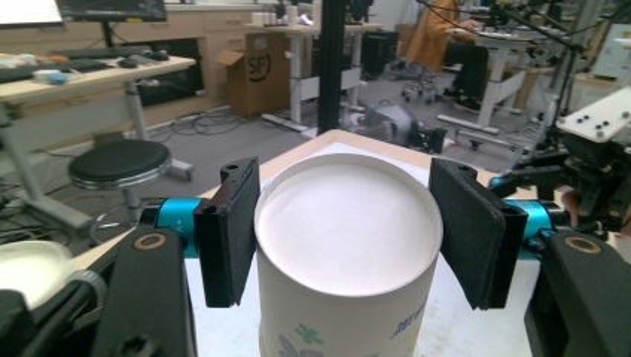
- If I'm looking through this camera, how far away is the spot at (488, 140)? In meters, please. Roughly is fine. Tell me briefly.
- Its depth is about 2.2m.
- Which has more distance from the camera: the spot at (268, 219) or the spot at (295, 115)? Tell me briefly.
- The spot at (295, 115), it's more distant.
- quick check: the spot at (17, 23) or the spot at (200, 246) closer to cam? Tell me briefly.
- The closer one is the spot at (200, 246).
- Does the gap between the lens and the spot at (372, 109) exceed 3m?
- no
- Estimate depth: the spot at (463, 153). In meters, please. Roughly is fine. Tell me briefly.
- Maybe 2.1m.
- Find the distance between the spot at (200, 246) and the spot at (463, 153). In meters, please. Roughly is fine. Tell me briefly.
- Somewhere around 2.3m.
